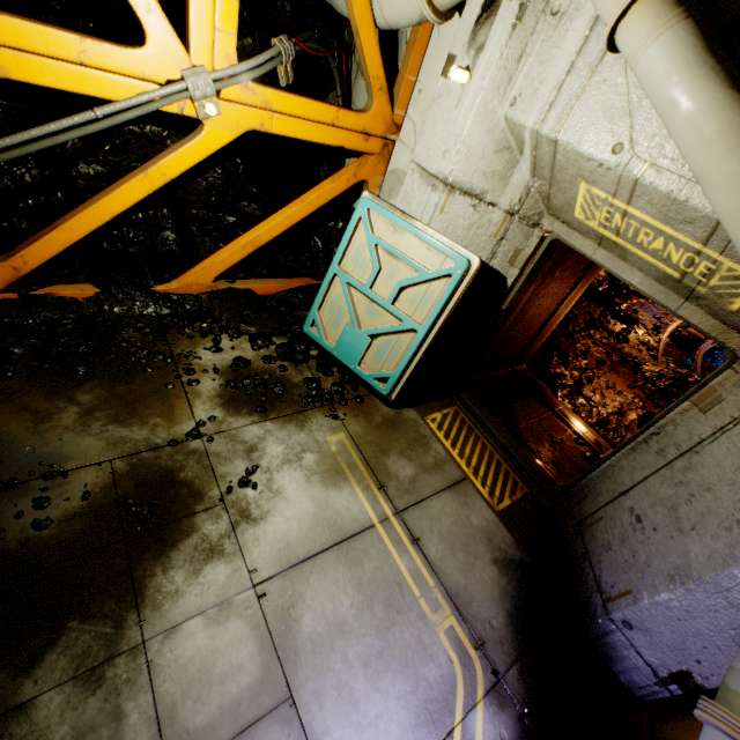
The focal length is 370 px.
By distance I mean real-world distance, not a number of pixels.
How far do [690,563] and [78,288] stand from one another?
6404 millimetres

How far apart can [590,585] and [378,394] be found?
2978mm

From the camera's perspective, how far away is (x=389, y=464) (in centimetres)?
416

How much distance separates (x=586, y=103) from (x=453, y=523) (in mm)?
3895

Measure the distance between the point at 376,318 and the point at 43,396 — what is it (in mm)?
3446

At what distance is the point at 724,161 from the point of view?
6.82 feet

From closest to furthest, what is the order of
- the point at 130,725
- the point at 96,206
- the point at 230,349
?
1. the point at 130,725
2. the point at 96,206
3. the point at 230,349

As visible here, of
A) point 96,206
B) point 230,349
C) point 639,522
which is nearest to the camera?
point 639,522

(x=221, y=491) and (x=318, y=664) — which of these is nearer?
(x=318, y=664)

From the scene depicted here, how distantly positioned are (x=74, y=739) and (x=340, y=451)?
106 inches

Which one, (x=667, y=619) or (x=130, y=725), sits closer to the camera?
(x=130, y=725)

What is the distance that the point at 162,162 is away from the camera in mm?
3766

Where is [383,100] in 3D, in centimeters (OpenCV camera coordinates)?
(16, -326, 447)

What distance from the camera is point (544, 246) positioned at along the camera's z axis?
13.0 feet

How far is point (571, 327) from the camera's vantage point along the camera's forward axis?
8008 millimetres

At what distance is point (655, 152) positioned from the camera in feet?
8.48

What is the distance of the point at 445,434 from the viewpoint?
4738mm

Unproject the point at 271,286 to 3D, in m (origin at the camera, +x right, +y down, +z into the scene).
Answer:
(-1.48, -1.25, 5.54)

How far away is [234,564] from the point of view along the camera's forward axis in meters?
2.98

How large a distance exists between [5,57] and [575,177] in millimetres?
4584

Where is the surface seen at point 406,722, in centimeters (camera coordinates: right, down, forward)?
(26, 249, 262)

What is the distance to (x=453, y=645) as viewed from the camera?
120 inches

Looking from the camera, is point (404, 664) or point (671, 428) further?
point (671, 428)
